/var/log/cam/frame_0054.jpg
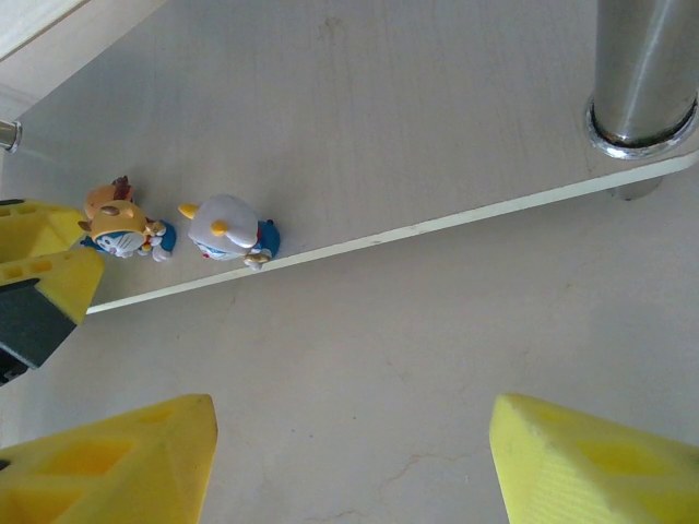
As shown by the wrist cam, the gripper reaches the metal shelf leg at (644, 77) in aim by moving up.
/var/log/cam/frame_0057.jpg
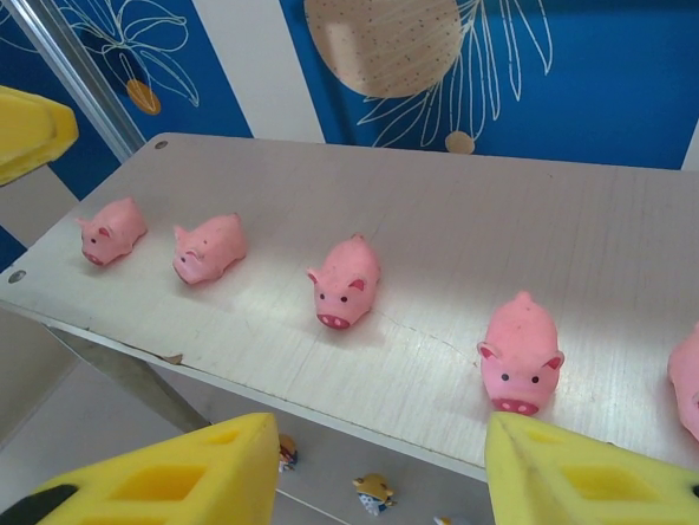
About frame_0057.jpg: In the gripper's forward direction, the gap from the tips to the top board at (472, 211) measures 19.5 cm.
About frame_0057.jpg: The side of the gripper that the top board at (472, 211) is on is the right.
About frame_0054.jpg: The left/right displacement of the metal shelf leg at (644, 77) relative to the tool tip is 7.1 cm to the right.
